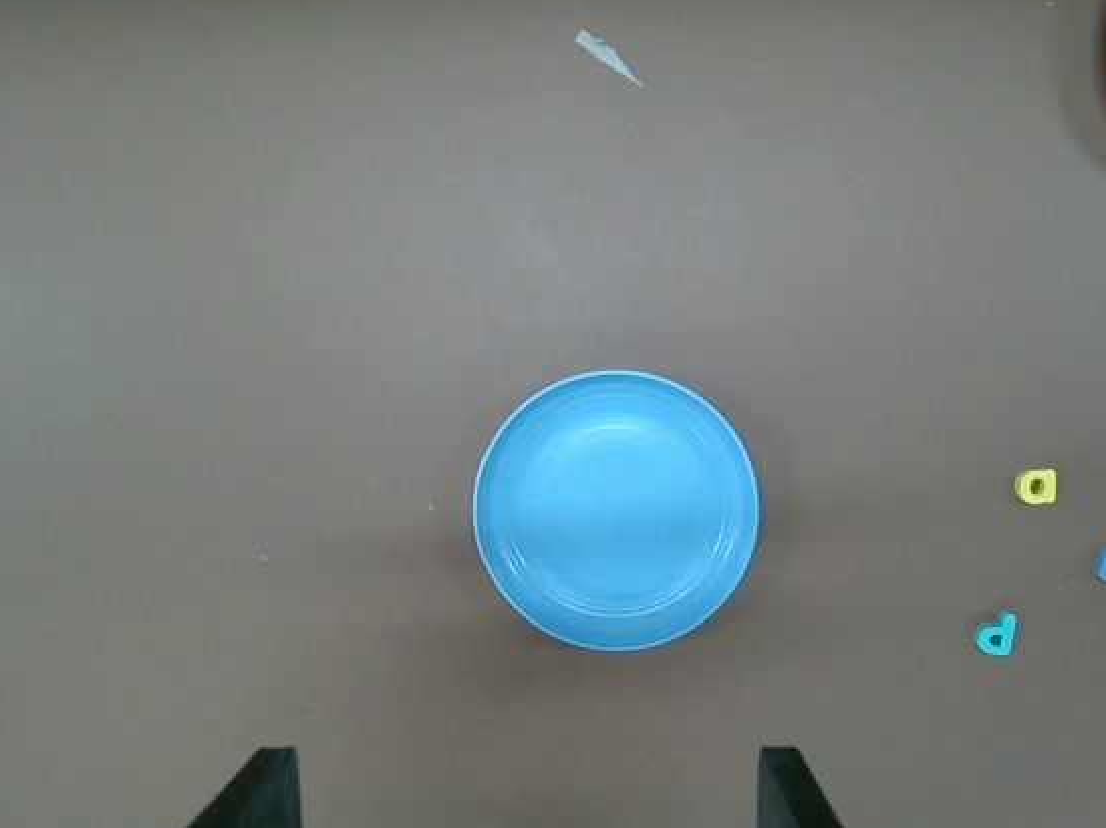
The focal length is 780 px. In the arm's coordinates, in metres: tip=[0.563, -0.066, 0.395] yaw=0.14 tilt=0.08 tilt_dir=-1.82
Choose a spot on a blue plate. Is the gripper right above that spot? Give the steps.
Blue plate: at (617, 486)
Where the gripper would land: (583, 467)
Offset right in the image ≈ 0.024 m
Offset up in the image ≈ -0.014 m
Image right, in the arm's axes = (cos(yaw), sin(yaw)) = (cos(0.14), sin(0.14)) = (0.990, 0.140)
Image up, in the arm's axes = (-sin(yaw), cos(yaw)) = (-0.140, 0.990)
Move = offset right * image right + offset up * image up = 0.024 * (0.990, 0.140) + (-0.014) * (-0.140, 0.990) = (0.026, -0.011) m
Target = tip + move = (0.563, -0.066) + (0.026, -0.011) = (0.589, -0.077) m
Length of the move = sqrt(0.026^2 + (-0.011)^2) = 0.028 m
Lined up (within 0.02 m)? 0.028 >= 0.02, so no
